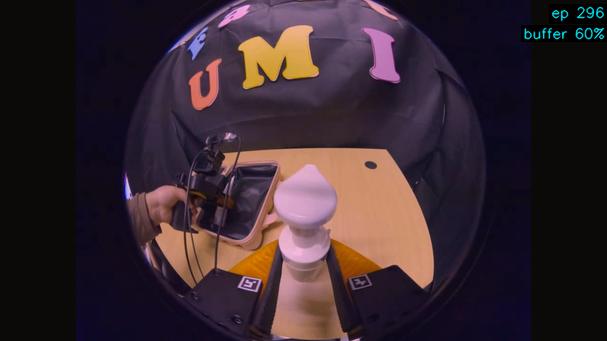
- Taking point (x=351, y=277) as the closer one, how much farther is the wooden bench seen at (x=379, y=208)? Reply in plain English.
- Roughly 377 mm farther from the camera.
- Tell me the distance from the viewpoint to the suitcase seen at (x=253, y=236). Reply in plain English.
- Approximately 322 mm.
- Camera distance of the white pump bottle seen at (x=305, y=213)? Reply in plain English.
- The camera is 76 mm from the white pump bottle seen at (x=305, y=213).
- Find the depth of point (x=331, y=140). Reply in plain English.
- Roughly 749 mm from the viewpoint.
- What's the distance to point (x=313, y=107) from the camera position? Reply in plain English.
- It's 621 mm away.
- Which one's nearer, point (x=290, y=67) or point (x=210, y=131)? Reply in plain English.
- Point (x=290, y=67) sits closer.
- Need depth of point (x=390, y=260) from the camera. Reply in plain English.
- Looks like 308 mm.
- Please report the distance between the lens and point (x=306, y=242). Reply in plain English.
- About 101 mm.
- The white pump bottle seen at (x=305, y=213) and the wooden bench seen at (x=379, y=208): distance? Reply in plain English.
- Straight line: 451 mm.
